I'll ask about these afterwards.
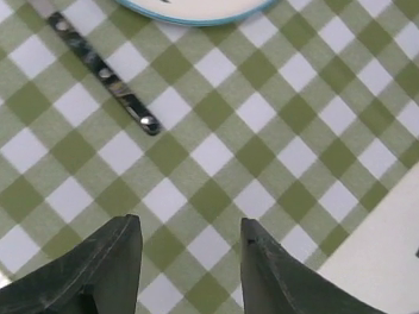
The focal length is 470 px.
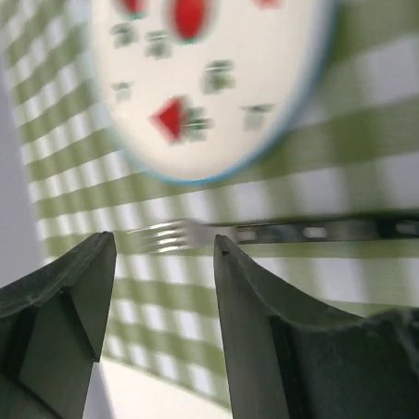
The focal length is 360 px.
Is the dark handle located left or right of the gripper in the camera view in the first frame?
left

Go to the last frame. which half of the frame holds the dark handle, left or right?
right

